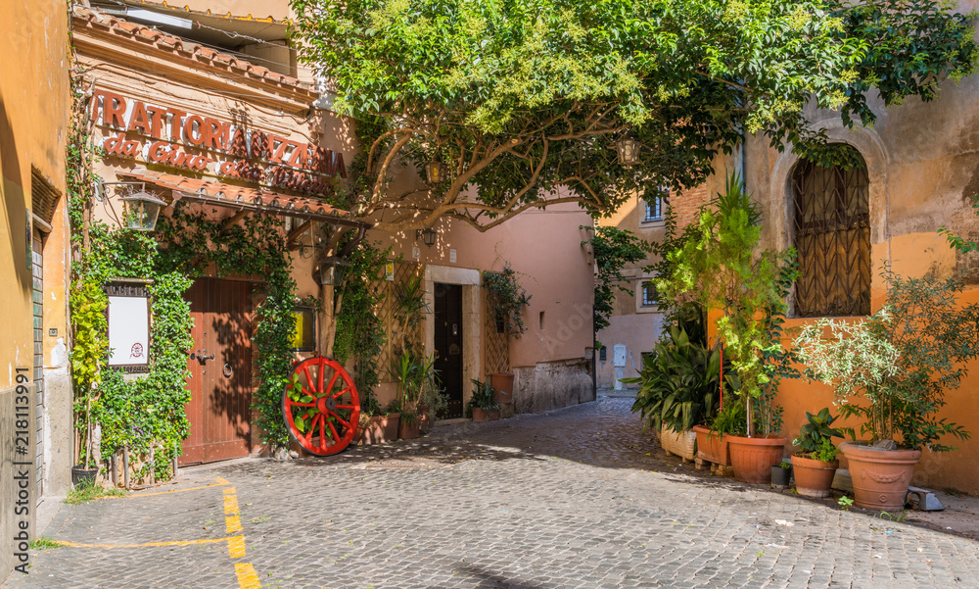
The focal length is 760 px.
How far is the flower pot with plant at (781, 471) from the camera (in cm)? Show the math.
Edge pixels: (782, 459), (782, 487)
True size ≈ 26.8 cm
Size in pixels = 487 - 459 = 28 px
Depth = focal length × true size / size in pixels = 760 × 26.8 / 28 = 727.4 cm
